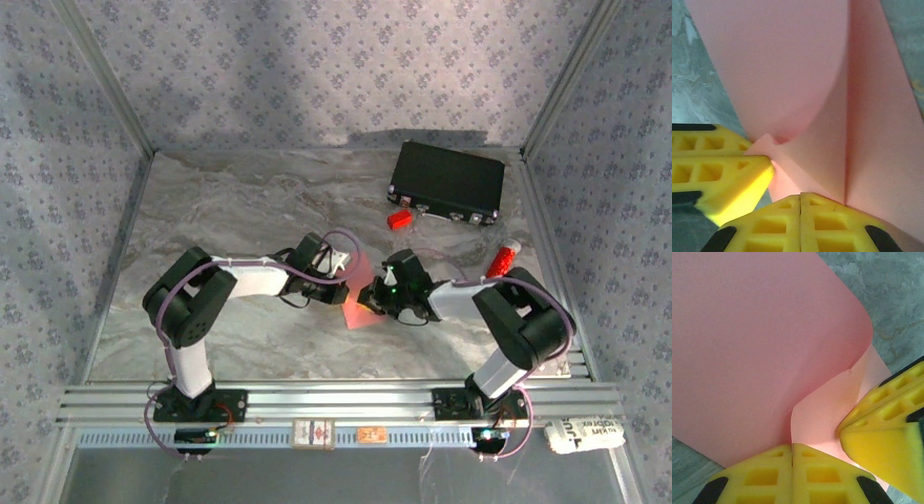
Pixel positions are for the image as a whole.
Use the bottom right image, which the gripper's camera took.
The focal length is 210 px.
How far in front of the tool tip does the sheet at (722, 346) sit along the gripper's axis, ignoring sideways offset?
Approximately 0.8 centimeters
which way to nudge the arm for the sheet at (722, 346), left or right
Left
Work out whether, in its camera frame, the gripper shifts up or down to point straight at the sheet at (722, 346).
Up
